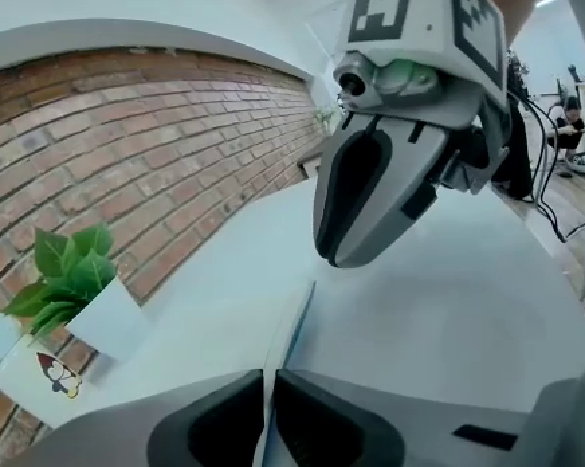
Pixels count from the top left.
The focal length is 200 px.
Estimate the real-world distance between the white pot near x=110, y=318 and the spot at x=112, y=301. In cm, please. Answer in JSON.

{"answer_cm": 2.4}

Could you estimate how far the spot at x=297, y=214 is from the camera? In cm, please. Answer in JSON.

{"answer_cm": 43.7}

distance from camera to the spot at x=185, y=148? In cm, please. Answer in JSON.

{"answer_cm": 60.0}

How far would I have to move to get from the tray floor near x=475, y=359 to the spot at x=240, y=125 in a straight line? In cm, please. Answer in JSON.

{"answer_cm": null}

